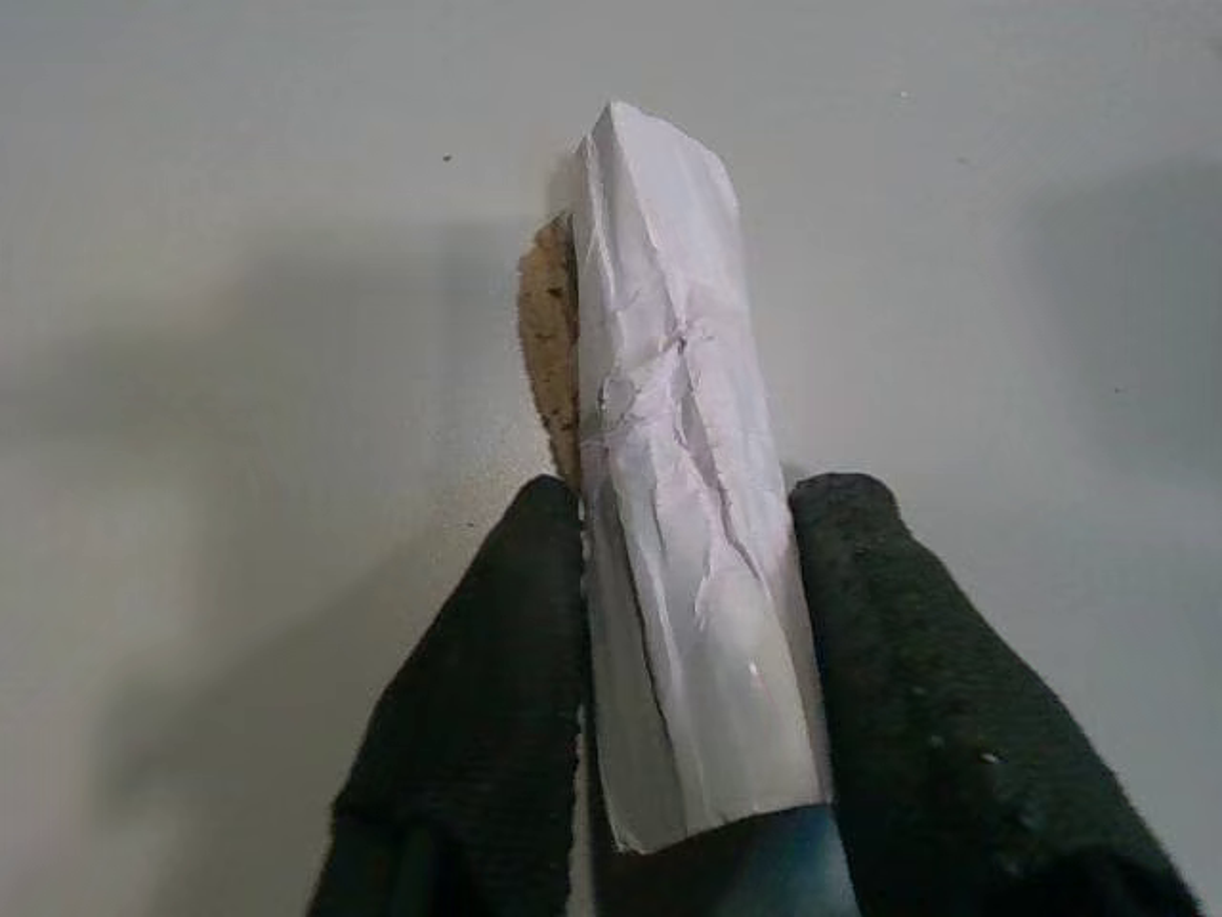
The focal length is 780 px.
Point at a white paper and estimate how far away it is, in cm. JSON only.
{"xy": [707, 682], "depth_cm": 7.2}
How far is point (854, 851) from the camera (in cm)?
6.5
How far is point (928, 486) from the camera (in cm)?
10.9
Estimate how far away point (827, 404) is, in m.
0.115
